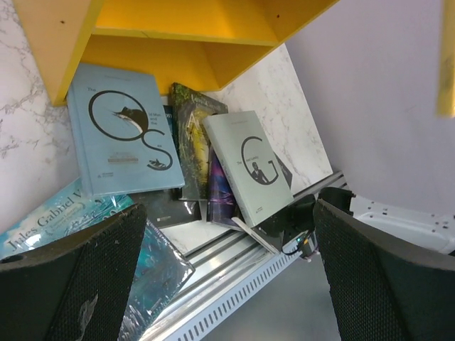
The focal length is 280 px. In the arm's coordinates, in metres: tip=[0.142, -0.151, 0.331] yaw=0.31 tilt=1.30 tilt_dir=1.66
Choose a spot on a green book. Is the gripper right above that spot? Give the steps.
Green book: pixel (261, 191)
Where the gripper would land: (88, 246)
Gap right in the image ~ 0.276 m
Gap up in the image ~ 0.110 m
Image right, in the arm's axes = (cos(yaw), sin(yaw)) = (cos(0.31), sin(0.31)) = (0.952, 0.305)
Image up, in the arm's axes = (-sin(yaw), cos(yaw)) = (-0.305, 0.952)
Move = gap right * image right + gap up * image up = 0.276 * (0.952, 0.305) + 0.110 * (-0.305, 0.952) = (0.229, 0.189) m
New position = tip + move = (0.142, -0.151) + (0.229, 0.189) = (0.371, 0.038) m
Distance to move = sqrt(0.229**2 + 0.189**2) = 0.297 m
Lined up (within 0.02 m)? 0.297 >= 0.02, so no
